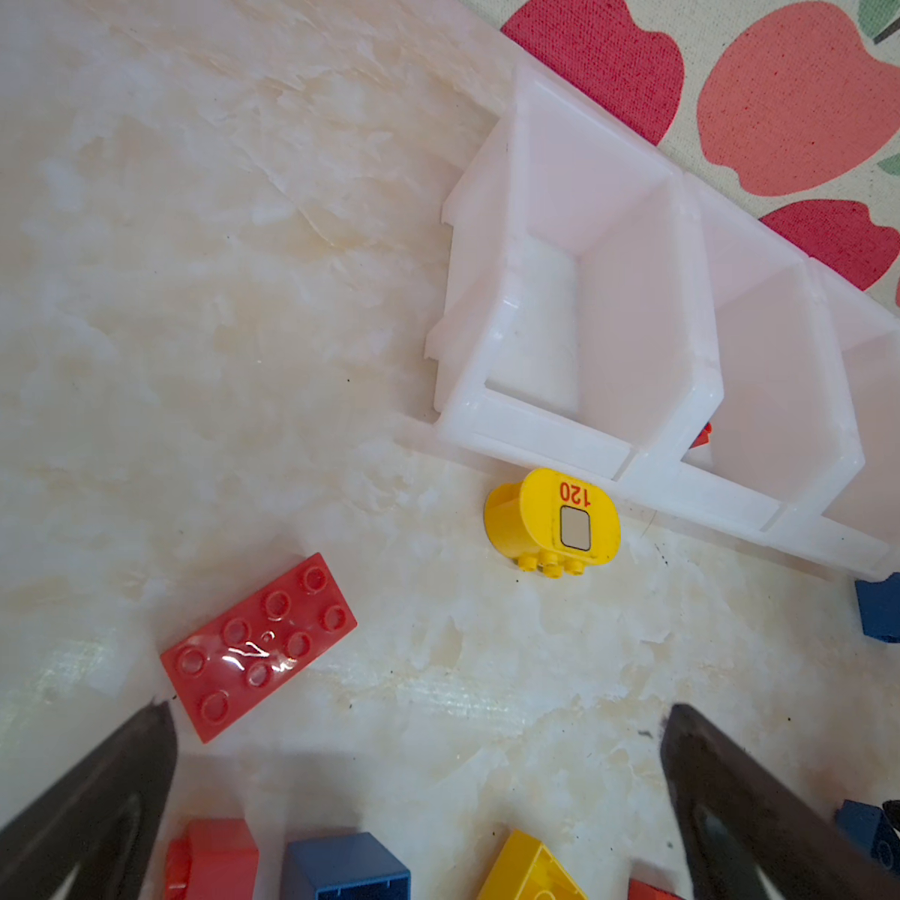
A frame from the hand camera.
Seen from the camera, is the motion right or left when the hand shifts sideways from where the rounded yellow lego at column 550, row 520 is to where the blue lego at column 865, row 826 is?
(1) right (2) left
(1) right
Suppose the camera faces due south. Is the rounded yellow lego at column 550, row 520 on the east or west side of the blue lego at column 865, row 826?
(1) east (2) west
(1) east
